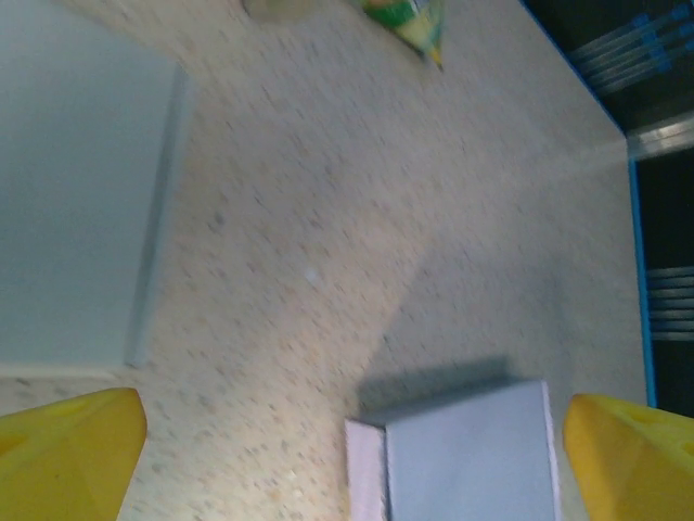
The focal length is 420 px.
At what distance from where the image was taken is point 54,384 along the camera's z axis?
0.16m

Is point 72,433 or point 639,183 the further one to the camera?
point 639,183

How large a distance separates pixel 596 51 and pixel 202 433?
0.74 metres

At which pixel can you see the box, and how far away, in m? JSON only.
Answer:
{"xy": [466, 456], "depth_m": 0.274}

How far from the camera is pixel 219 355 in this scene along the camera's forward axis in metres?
0.21

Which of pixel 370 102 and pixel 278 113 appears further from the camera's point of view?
pixel 370 102

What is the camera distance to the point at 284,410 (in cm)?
22.9

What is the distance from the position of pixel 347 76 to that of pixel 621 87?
0.62 metres

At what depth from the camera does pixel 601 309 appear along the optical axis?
0.56 metres

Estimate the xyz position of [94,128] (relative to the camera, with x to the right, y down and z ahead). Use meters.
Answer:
(-0.095, -0.049, 0.158)

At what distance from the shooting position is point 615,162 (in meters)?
0.70

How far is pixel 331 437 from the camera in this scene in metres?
0.25

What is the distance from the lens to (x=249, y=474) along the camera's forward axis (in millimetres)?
211

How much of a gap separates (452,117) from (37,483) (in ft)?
1.26

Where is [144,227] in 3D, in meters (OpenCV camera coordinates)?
(-0.080, -0.013, 0.166)

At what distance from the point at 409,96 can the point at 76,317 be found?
0.29 metres

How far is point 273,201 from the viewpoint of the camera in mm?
243

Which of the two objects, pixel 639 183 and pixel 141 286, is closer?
pixel 141 286
